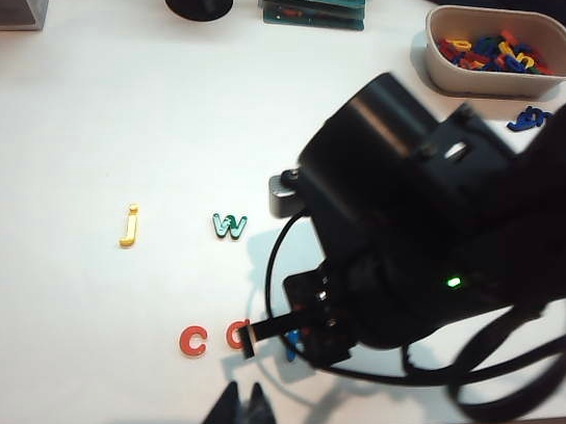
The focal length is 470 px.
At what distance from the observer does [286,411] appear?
373 millimetres

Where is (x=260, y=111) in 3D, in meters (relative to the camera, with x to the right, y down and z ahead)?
(-0.025, -0.110, 0.518)

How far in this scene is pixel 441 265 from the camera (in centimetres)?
18.5

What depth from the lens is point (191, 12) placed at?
0.570 meters

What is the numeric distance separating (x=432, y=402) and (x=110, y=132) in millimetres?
390

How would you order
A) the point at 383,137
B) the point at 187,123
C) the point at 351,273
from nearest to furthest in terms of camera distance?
1. the point at 383,137
2. the point at 351,273
3. the point at 187,123

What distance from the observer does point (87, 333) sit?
38.4cm

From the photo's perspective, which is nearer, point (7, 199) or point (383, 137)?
point (383, 137)

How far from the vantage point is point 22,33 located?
52.9 centimetres

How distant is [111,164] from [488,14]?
47.6cm

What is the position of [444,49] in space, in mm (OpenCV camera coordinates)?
(200, -201, 583)

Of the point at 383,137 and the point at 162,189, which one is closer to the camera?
the point at 383,137

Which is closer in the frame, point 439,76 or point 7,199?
point 7,199

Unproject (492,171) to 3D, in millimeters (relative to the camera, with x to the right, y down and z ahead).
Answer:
(79, -15, 178)

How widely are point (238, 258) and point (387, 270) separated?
0.236 m

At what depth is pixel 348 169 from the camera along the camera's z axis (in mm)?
187

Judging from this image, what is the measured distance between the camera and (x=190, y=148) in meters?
0.483

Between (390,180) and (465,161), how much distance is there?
0.029 meters

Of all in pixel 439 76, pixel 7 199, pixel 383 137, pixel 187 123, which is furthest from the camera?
pixel 439 76

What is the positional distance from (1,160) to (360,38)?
0.425 m

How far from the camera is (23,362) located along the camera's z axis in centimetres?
36.8

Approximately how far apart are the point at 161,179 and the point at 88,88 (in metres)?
0.138

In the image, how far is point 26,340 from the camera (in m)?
0.376
